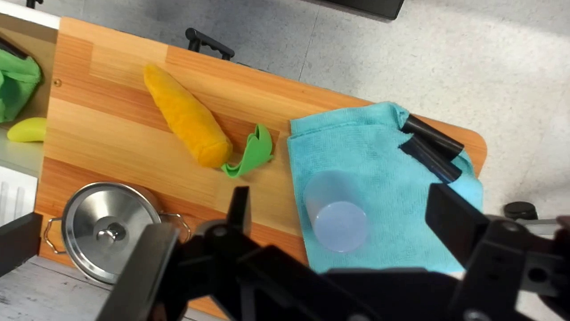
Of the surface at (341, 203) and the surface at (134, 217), the surface at (341, 203) is higher.
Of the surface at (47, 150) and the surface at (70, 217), the surface at (70, 217) is higher.
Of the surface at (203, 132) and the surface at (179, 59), the surface at (179, 59) is lower.
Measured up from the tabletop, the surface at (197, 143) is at four centimetres.
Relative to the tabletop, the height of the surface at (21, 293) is four centimetres.
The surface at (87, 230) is three centimetres above the tabletop.
